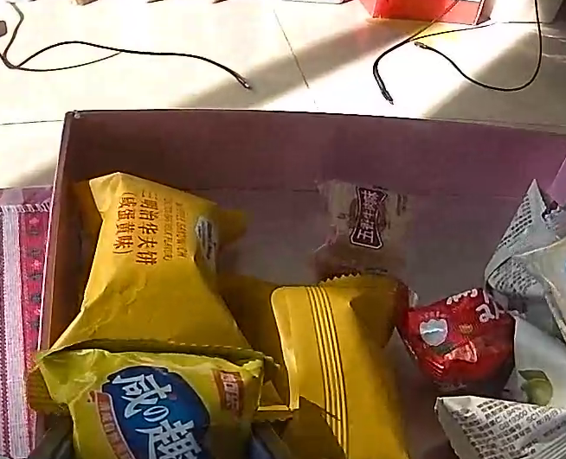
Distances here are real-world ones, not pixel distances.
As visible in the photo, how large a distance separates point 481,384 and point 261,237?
112 millimetres

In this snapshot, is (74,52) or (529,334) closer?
(529,334)

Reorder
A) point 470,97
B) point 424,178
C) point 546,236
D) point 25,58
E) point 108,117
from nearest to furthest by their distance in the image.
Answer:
1. point 546,236
2. point 108,117
3. point 424,178
4. point 25,58
5. point 470,97

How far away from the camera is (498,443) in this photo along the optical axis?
0.191 m

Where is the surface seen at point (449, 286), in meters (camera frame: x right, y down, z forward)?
(0.074, 0.024, 0.277)

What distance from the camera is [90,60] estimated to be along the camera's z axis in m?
0.894

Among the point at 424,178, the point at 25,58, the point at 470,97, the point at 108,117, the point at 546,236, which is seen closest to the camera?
the point at 546,236

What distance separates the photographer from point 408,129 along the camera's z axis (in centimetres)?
28.4

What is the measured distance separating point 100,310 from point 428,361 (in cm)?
11.0

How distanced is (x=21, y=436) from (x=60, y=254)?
0.065 meters

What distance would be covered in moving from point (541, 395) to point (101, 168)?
0.626ft

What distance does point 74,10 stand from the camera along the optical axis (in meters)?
0.978

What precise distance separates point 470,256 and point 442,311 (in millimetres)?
78

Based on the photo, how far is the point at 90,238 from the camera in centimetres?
22.3

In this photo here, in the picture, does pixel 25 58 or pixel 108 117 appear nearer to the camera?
pixel 108 117

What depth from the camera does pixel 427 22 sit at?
3.689 ft

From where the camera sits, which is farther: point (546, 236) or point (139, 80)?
point (139, 80)

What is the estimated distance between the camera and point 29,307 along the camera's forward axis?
0.770 feet

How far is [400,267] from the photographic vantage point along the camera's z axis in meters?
0.258

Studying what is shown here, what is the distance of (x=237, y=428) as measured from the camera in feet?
0.452

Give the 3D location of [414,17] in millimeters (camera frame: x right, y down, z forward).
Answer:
(247, -383, 1116)

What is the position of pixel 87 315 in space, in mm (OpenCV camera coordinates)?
(-52, 23, 166)

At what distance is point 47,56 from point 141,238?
79.9cm
